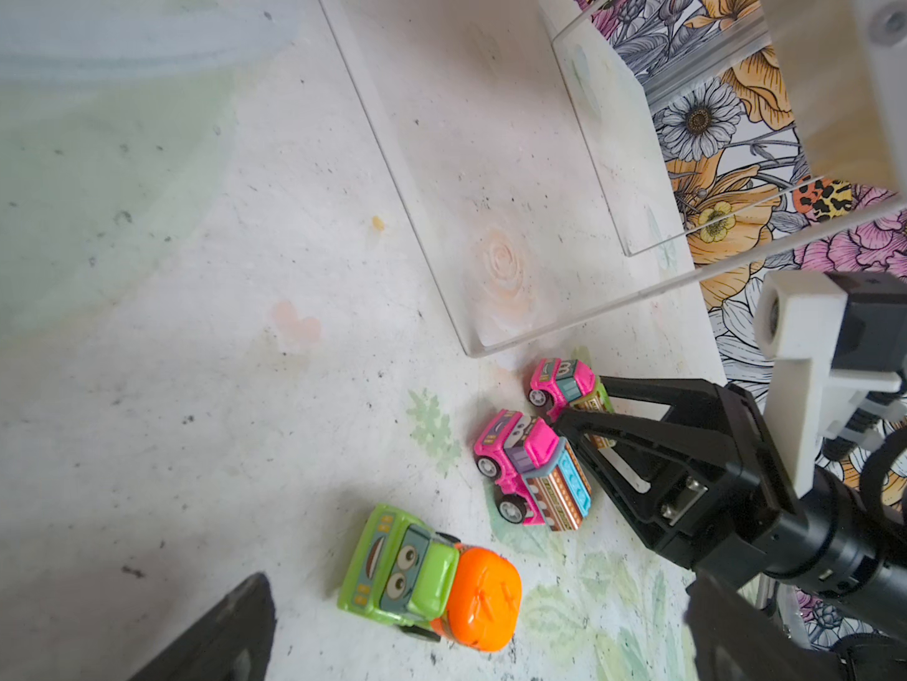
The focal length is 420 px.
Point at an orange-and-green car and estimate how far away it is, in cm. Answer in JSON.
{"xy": [422, 583], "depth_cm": 11.8}
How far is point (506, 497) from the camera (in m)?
0.189
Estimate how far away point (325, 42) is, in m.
0.176
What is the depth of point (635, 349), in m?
0.379
